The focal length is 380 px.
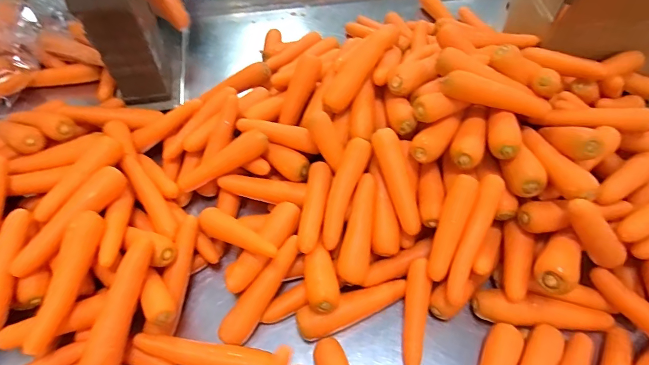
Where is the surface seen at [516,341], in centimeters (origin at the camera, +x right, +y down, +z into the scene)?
(25.8, 21.4, 50.9)

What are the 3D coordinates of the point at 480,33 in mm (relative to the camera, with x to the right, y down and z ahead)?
(307, -295, 748)

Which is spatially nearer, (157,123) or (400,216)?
(400,216)

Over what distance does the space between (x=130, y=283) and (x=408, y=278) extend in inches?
15.09

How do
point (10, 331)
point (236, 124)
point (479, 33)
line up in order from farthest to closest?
point (479, 33) → point (236, 124) → point (10, 331)

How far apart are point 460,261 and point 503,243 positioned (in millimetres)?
108

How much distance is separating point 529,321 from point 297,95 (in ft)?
1.64

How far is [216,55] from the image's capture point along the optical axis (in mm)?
955

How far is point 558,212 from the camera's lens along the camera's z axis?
52.0 centimetres

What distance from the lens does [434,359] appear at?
1.725 ft

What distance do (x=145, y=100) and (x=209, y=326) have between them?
0.47 meters

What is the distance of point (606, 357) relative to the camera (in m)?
0.51

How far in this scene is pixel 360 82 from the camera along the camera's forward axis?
0.62 m

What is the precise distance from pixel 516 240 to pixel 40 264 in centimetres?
67.5

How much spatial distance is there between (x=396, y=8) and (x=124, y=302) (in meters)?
0.97

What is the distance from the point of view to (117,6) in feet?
2.02

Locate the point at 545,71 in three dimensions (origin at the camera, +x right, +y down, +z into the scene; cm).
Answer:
(33.2, -16.7, 56.9)

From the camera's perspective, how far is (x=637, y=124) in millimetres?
575

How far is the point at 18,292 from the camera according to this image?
51.3 centimetres

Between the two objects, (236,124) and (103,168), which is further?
(236,124)

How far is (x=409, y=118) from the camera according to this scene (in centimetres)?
58.1

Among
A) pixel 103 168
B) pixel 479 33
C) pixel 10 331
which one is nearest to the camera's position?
pixel 10 331

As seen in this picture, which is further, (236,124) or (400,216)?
(236,124)
